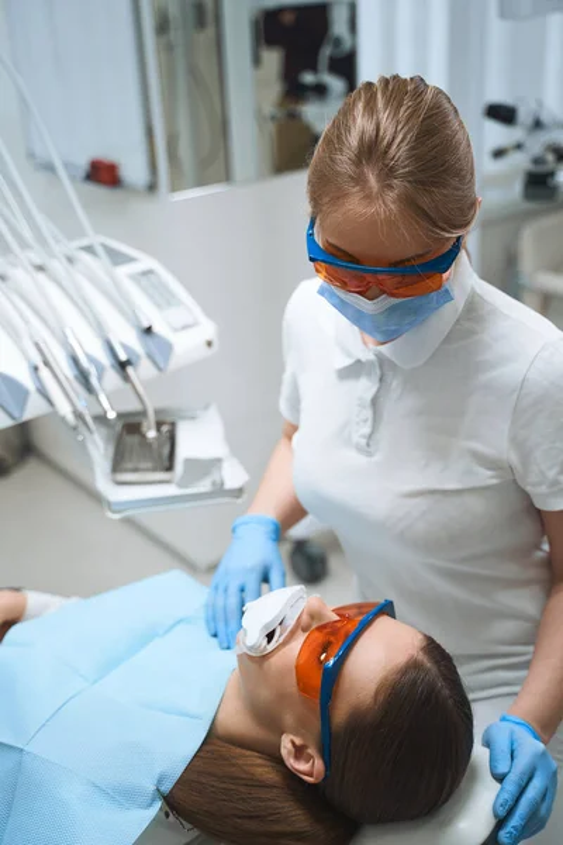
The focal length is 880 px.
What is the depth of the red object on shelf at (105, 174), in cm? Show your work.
Edges: (85, 176), (120, 176)
Real size ≈ 7.7 cm
Size in the image = 120 - 85 = 35 px
Distance from the camera = focal length * real size / size in the image = 880 * 7.7 / 35 = 193.6 cm
